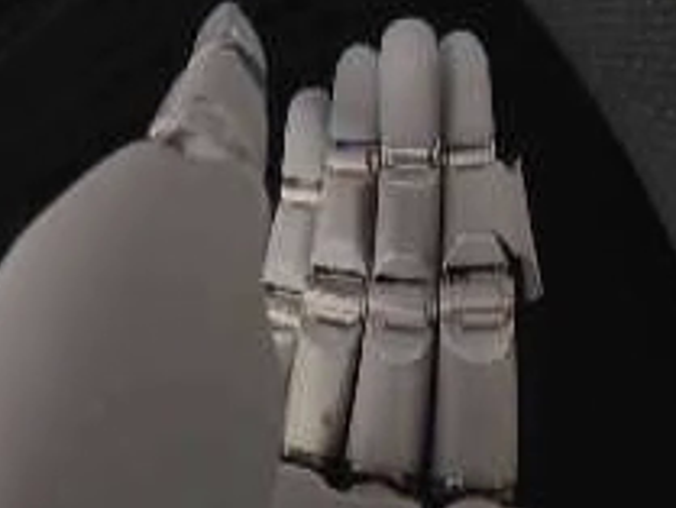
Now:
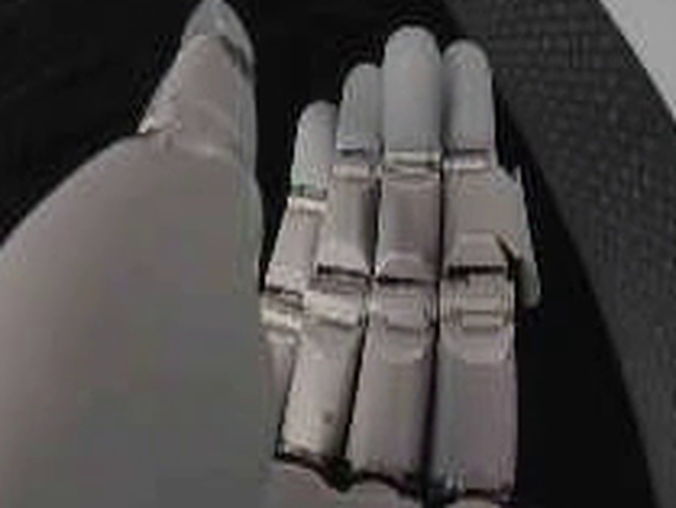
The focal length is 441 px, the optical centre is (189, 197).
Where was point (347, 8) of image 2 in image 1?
out of view
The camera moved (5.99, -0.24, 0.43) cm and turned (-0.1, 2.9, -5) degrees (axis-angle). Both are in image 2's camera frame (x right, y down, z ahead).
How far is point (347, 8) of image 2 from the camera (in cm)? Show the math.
In image 1: out of view, so can't triangulate
Depth by eye ≈ 74.3 cm
